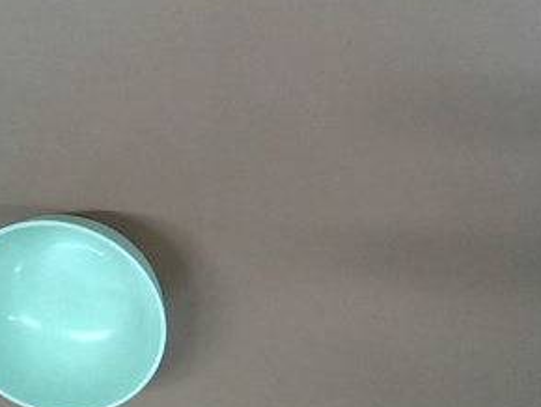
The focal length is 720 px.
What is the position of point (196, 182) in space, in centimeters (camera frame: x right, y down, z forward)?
(-4.8, -1.4, 46.3)

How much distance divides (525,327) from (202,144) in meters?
0.248

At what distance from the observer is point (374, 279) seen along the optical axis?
48.2 centimetres

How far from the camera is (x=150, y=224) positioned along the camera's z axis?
475mm

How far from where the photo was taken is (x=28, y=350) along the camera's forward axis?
0.482 m

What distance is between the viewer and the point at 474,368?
1.646ft

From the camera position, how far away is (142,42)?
43.5 centimetres

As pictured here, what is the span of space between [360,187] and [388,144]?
0.107ft

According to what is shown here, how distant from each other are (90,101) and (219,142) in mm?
84

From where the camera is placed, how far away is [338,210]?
466 millimetres

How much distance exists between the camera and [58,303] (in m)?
0.489

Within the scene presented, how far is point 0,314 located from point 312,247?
0.687ft

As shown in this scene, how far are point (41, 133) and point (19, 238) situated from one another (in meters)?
0.068

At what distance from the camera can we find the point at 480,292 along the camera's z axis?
0.482 meters

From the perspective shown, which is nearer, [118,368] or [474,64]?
[474,64]

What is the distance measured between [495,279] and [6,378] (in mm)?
327

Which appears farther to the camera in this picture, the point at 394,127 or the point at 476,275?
the point at 476,275

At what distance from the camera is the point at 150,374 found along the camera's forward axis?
0.455 m

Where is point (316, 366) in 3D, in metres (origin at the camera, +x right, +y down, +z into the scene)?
(0.031, 0.114, 0.505)

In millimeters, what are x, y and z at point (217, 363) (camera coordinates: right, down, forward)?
(-38, 112, 508)

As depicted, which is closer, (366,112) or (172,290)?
(366,112)
